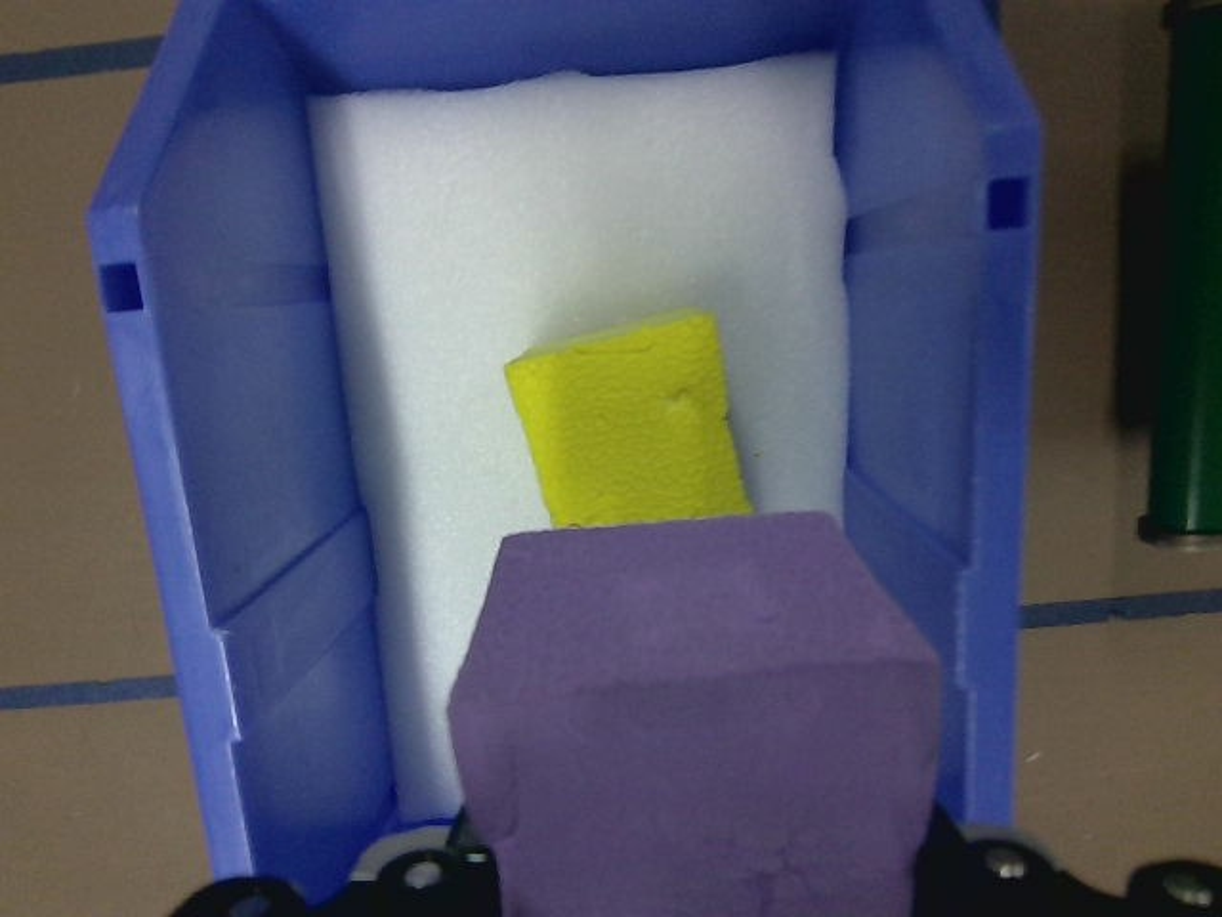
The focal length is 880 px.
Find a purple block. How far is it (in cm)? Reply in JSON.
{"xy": [697, 717], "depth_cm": 10.6}
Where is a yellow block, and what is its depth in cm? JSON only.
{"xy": [631, 421], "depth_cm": 24.4}
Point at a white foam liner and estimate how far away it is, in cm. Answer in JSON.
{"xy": [575, 232], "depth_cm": 29.4}
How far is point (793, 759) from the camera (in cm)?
10.8
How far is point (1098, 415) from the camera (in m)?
0.332
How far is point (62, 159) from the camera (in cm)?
32.0
